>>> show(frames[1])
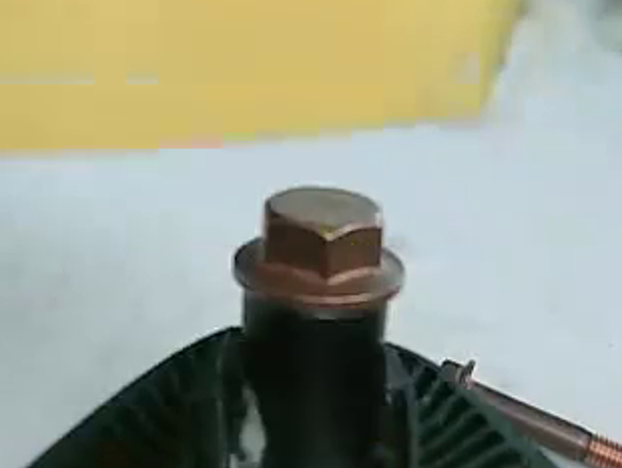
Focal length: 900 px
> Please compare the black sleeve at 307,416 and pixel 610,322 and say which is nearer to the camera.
the black sleeve at 307,416
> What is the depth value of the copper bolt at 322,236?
~4.5 inches
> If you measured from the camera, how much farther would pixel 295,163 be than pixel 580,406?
~3.5 inches
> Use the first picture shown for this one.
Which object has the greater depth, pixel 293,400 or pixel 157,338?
pixel 157,338
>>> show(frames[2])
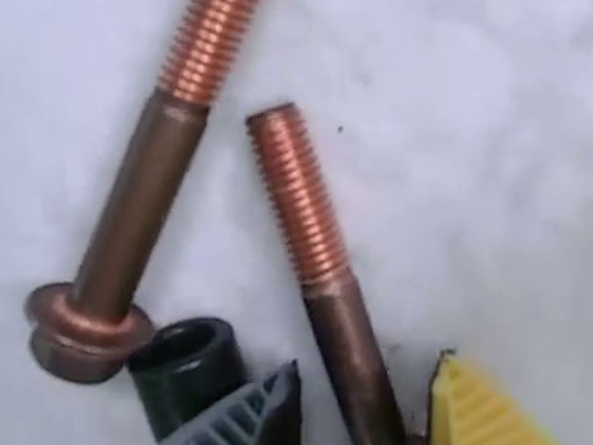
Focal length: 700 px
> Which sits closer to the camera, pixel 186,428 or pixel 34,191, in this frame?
pixel 186,428
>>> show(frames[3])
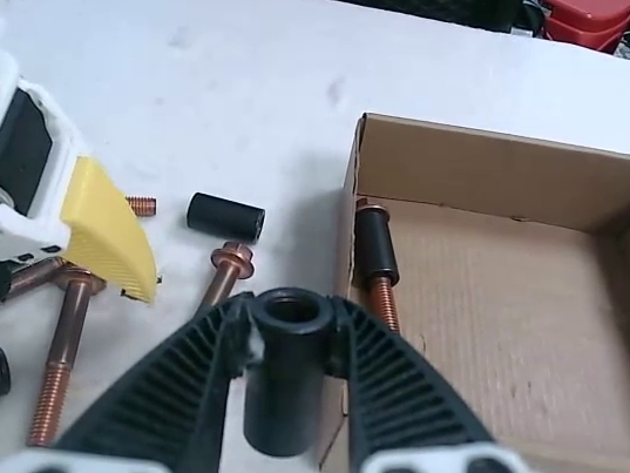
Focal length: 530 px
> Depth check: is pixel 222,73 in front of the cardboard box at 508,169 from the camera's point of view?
no
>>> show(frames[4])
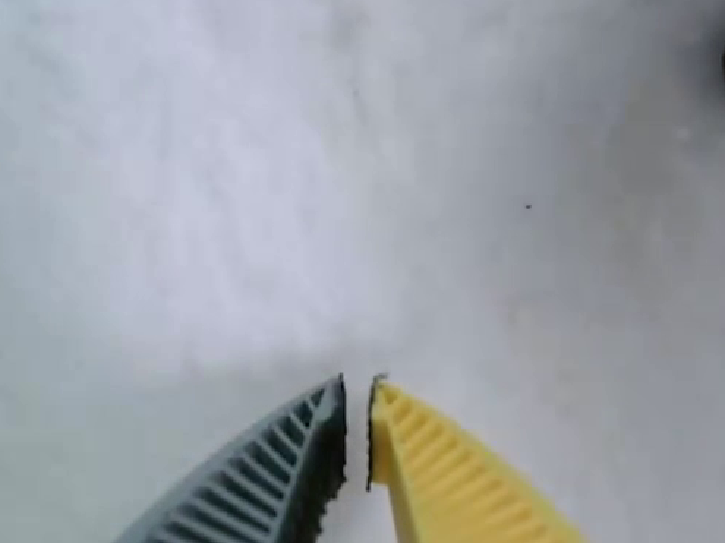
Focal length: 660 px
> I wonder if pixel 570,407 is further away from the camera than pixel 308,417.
yes
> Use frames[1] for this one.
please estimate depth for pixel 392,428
~4.8 inches
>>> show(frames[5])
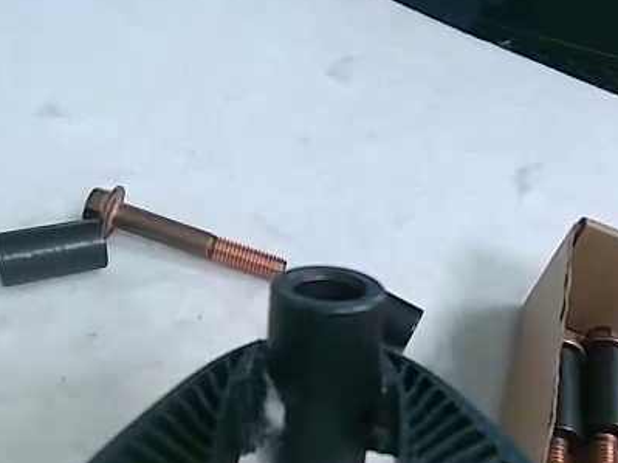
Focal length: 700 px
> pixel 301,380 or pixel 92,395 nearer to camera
pixel 301,380
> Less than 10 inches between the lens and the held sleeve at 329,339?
yes
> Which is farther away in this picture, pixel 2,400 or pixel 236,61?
pixel 236,61
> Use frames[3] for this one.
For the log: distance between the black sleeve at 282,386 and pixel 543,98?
~13.3 inches
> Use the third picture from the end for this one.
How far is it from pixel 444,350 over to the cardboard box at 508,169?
~3.8 inches
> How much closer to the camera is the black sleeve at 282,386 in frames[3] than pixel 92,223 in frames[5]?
5.4 inches
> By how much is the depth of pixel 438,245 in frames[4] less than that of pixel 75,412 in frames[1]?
4.1 inches
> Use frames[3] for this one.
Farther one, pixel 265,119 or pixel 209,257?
pixel 265,119
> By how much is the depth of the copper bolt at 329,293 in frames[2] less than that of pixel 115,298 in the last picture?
5.1 inches
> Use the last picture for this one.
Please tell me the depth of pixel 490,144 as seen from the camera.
~14.5 inches
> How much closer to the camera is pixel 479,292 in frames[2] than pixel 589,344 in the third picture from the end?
4.7 inches
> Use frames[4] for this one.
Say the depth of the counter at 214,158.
~6.5 inches
